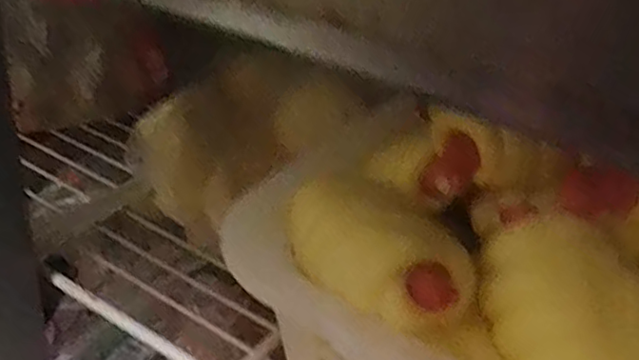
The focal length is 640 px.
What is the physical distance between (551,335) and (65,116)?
481mm

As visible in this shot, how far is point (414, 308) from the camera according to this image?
24.0cm

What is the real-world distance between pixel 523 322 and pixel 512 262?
0.023 m

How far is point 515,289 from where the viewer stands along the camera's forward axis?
0.787 feet

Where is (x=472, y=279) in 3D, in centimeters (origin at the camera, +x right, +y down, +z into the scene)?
(6.0, 3.9, 25.1)

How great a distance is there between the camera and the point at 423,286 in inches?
9.36

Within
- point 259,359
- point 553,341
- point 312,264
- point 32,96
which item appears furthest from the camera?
point 32,96

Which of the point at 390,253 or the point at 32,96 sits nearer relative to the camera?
the point at 390,253

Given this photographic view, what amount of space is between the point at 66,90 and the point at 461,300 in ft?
1.413

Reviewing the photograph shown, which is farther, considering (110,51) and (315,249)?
(110,51)

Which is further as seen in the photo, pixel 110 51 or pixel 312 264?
pixel 110 51

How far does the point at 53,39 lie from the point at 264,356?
30.0cm

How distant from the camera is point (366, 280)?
243 millimetres

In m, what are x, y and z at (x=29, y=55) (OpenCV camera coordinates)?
(-0.221, -0.095, 0.493)

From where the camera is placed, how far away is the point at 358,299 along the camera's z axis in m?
0.244

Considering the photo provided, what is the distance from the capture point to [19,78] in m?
0.508

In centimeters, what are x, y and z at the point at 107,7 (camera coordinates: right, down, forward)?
(-16.8, -13.7, 51.3)

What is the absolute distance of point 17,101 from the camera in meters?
0.529

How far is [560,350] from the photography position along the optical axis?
0.222m

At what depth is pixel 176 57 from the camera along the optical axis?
1.953 ft

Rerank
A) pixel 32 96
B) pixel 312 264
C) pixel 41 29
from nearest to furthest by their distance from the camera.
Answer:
pixel 312 264
pixel 41 29
pixel 32 96
